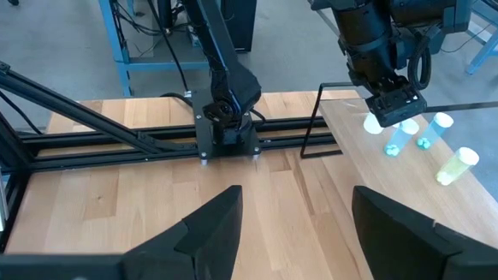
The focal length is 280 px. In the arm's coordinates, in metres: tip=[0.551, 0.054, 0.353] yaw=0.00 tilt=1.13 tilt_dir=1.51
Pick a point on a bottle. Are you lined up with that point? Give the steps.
Bottle: at (443, 121)
Where the gripper would land if lowered straight down: below the picture
Gap right in the picture ≈ 0.281 m
Gap up in the picture ≈ 0.265 m
Picture right, in the arm's axes = (cos(yaw), sin(yaw)) = (cos(0.00), sin(0.00)) = (1.000, 0.000)
Picture up, in the arm's axes = (-sin(yaw), cos(yaw)) = (0.000, 1.000)
Move = gap right × picture right + gap up × picture up = 0.281 × (1.000, 0.000) + 0.265 × (0.000, 1.000) = (0.281, 0.265) m
Target = tip + move = (0.551, 0.054) + (0.281, 0.265) = (0.832, 0.319) m
Length of the move = √(0.281² + 0.265²) = 0.386 m
Lined up (within 0.02 m)? 0.386 ≥ 0.02, so no
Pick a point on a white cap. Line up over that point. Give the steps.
White cap: at (468, 155)
Where the gripper would land if lowered straight down: below the picture
Gap right in the picture ≈ 0.286 m
Gap up in the picture ≈ 0.194 m
Picture right, in the arm's axes = (cos(yaw), sin(yaw)) = (cos(0.00), sin(0.00)) = (1.000, 0.000)
Picture up, in the arm's axes = (-sin(yaw), cos(yaw)) = (0.000, 1.000)
Move = gap right × picture right + gap up × picture up = 0.286 × (1.000, 0.000) + 0.194 × (0.000, 1.000) = (0.286, 0.194) m
Target = tip + move = (0.551, 0.054) + (0.286, 0.194) = (0.837, 0.248) m
Length of the move = √(0.286² + 0.194²) = 0.346 m
Lined up to begin with (within 0.02 m)? 0.346 ≥ 0.02, so no
